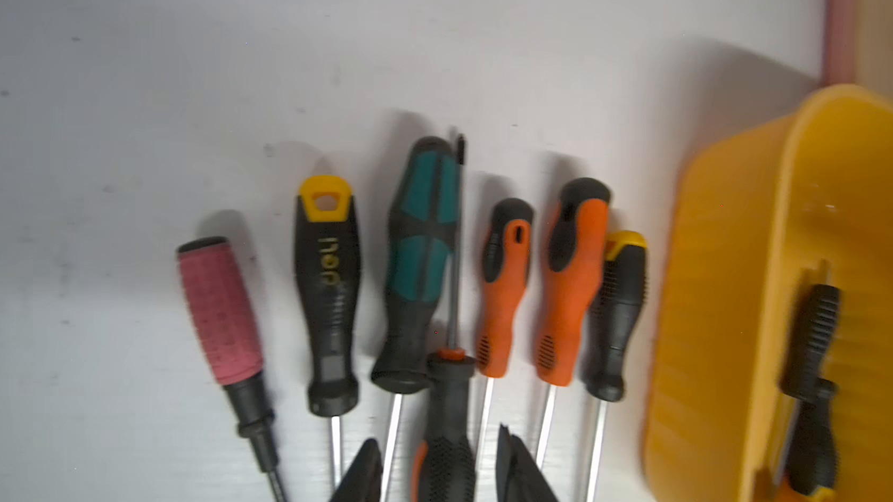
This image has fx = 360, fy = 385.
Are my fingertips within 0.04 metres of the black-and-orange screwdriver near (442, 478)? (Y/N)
N
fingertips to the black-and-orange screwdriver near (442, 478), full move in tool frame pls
right: 0.001 metres, down: 0.067 metres and forward: 0.036 metres
